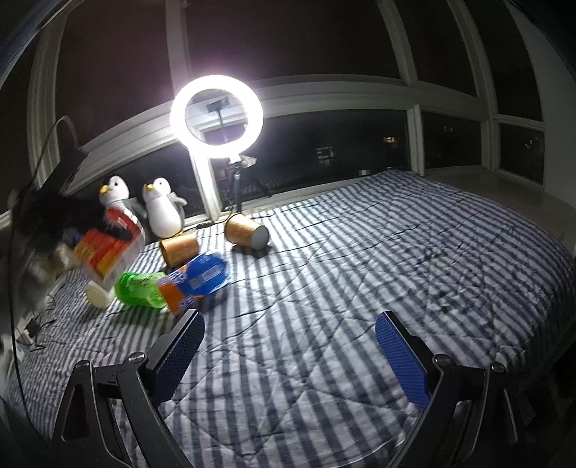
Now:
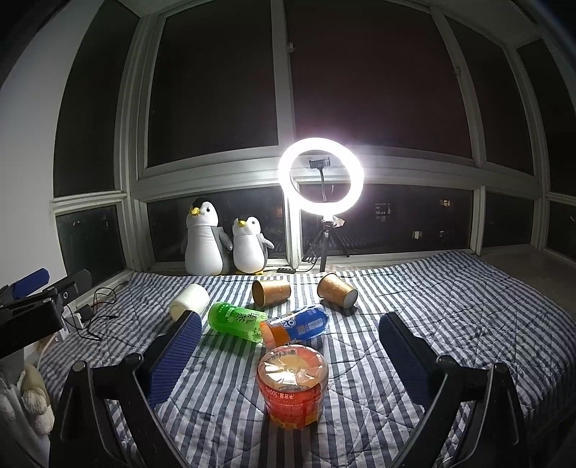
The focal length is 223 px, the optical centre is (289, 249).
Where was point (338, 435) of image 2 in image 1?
[239, 412]
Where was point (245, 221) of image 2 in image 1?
[152, 185]
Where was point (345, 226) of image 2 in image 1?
[260, 164]
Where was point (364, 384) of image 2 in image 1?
[272, 339]
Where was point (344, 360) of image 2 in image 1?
[249, 311]
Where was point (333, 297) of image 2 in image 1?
[241, 240]
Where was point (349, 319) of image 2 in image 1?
[261, 260]
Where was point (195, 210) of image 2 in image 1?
[104, 188]
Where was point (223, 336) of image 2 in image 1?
[133, 309]
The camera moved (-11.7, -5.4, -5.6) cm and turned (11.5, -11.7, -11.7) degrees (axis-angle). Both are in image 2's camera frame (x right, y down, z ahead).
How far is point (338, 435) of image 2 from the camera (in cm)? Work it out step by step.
Same point in image 1: (239, 412)
Lens distortion: too large to triangulate
Estimated depth: about 20.7 cm
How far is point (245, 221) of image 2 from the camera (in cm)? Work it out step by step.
Same point in image 1: (152, 185)
Lens distortion: too large to triangulate
Estimated depth: about 76.5 cm
